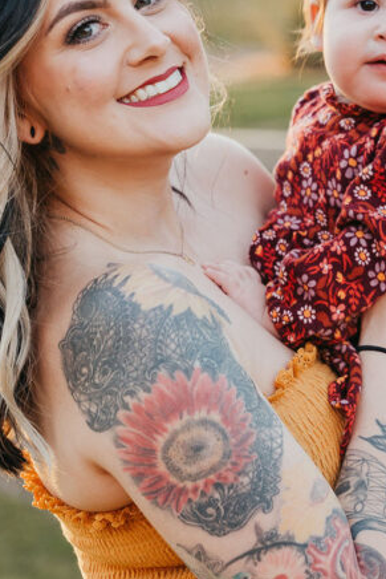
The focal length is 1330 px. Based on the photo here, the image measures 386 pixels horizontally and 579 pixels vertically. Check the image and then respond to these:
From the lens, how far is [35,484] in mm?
2022

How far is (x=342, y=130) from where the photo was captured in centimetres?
218

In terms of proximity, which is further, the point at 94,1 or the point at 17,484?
the point at 17,484

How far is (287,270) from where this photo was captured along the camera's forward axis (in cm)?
200

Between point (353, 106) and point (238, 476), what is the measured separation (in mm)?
839

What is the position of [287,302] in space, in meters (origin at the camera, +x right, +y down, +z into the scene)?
(0.14, 0.02, 1.96)

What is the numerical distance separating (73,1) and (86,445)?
58cm

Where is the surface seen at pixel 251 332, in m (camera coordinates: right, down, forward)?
(0.08, 0.06, 1.91)

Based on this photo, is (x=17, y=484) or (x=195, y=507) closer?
(x=195, y=507)

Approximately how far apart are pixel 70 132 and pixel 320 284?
16.9 inches

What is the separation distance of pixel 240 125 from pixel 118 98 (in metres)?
11.5

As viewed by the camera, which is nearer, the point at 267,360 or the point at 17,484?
the point at 267,360

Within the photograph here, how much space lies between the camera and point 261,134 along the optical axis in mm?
11263

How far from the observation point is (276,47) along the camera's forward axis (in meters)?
15.7

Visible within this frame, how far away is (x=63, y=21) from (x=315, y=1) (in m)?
0.77

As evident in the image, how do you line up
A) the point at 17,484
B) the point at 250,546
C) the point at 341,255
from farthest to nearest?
the point at 17,484 → the point at 341,255 → the point at 250,546

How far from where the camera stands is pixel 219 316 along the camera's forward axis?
177cm

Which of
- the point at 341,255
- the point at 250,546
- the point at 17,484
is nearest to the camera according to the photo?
the point at 250,546

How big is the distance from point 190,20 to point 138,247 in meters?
0.33

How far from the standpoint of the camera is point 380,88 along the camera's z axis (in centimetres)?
214

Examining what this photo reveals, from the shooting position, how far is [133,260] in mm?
1770

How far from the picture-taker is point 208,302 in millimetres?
1769

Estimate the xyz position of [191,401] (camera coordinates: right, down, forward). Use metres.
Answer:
(0.00, 0.14, 1.63)
